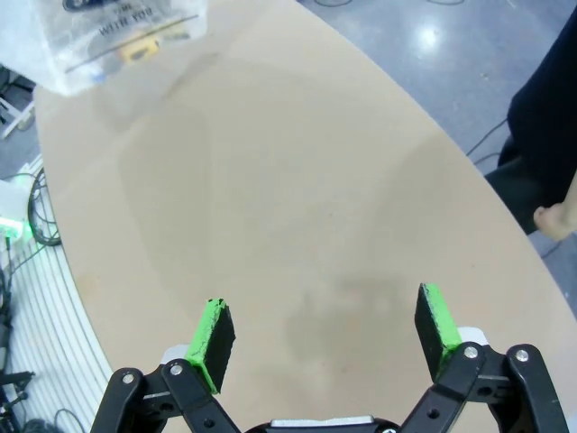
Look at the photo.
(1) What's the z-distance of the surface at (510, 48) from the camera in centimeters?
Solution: about 141.2 cm
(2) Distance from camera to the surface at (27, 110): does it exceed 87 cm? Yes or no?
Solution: yes
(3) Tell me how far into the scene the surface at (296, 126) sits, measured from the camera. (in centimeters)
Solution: about 45.4 cm
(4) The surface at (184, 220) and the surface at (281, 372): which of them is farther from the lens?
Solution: the surface at (184, 220)
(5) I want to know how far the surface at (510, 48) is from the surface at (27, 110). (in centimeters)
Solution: about 337.7 cm
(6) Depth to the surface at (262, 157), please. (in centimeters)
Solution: about 44.9 cm
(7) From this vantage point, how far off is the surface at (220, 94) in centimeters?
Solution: about 48.8 cm
